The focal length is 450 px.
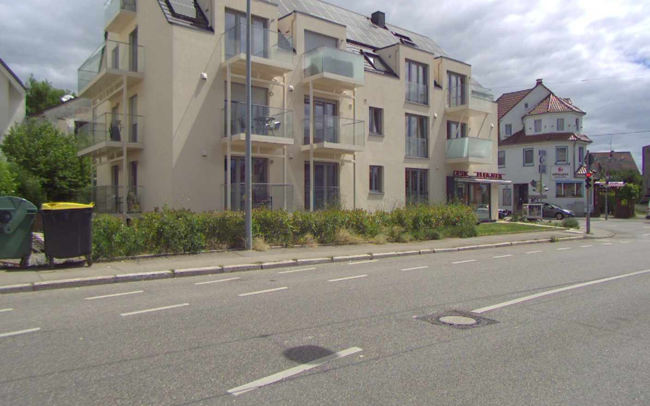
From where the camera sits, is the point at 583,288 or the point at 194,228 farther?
the point at 194,228

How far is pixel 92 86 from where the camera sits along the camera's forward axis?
19593mm

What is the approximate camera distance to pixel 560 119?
47410 mm

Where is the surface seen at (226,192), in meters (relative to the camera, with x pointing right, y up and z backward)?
(-3.58, 0.38, -16.29)

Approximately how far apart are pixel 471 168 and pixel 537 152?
2335 centimetres

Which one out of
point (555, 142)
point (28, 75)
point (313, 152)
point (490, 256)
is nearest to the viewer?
point (490, 256)

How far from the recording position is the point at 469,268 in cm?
1044

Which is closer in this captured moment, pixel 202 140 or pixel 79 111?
pixel 202 140

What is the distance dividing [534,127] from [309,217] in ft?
138

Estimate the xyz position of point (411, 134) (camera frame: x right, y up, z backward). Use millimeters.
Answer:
(4562, 3538, -24428)

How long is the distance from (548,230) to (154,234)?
18.1m

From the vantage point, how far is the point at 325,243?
13962 mm

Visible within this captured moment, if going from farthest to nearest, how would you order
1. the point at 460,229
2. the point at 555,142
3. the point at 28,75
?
the point at 555,142 → the point at 28,75 → the point at 460,229

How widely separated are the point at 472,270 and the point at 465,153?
16.3 meters

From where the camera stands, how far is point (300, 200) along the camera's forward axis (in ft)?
64.0

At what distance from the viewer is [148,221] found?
11113mm

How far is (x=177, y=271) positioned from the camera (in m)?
9.35

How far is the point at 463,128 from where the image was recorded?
27.6 m

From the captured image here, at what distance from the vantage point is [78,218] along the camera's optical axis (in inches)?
371

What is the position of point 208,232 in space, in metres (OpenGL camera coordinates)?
(-3.17, -0.76, -12.20)

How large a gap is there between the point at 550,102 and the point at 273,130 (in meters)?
39.8

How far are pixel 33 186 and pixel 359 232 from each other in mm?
17730

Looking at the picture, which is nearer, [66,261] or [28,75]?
[66,261]
